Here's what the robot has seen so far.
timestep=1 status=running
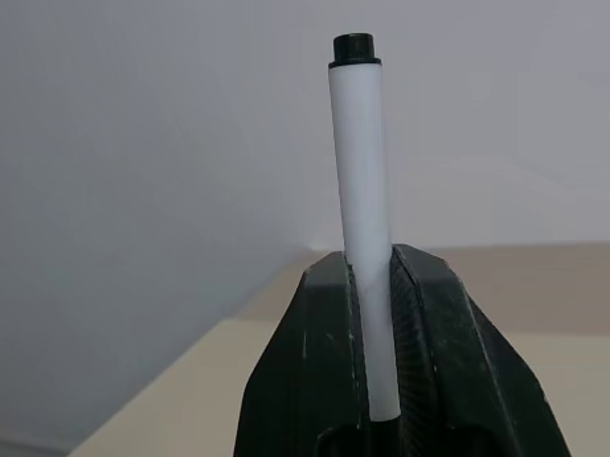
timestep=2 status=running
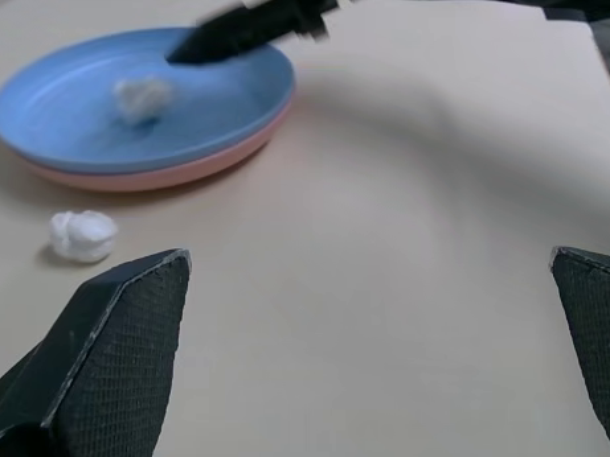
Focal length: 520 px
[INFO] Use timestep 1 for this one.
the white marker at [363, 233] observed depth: 9.4 centimetres
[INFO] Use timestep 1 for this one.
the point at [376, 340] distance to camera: 9.5 centimetres
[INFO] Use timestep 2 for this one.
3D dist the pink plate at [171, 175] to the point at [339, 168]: 9.8 centimetres
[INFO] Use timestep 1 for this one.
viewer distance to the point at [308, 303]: 7.7 centimetres
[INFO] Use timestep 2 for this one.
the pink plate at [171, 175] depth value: 29.0 centimetres
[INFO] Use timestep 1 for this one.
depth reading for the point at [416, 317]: 7.1 centimetres
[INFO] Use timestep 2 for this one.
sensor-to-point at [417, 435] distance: 19.0 centimetres
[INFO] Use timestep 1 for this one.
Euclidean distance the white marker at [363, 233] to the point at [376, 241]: 0.3 centimetres
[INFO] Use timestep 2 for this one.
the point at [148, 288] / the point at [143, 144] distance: 26.5 centimetres
